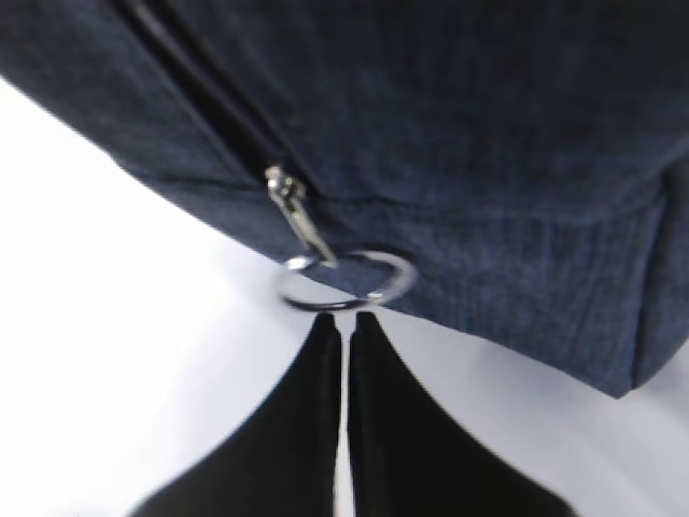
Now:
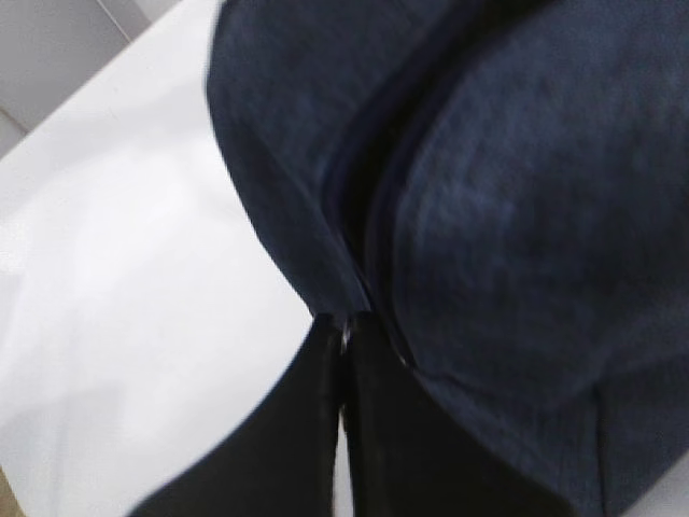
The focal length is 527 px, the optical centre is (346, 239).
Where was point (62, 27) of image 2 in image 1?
out of view
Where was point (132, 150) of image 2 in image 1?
out of view
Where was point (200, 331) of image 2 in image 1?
[61, 208]
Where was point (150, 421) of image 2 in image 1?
[8, 325]
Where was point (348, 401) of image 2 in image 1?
on the gripper
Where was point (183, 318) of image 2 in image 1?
[39, 194]
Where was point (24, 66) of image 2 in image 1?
out of view
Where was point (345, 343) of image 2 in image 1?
on the gripper
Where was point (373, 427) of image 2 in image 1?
on the gripper
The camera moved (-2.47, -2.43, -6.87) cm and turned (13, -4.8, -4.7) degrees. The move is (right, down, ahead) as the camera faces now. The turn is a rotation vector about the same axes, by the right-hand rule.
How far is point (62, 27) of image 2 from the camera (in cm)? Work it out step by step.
In image 1: out of view, so can't triangulate
Estimated depth: about 128.4 cm
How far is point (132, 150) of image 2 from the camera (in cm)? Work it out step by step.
In image 1: out of view, so can't triangulate
Estimated depth: about 50.8 cm
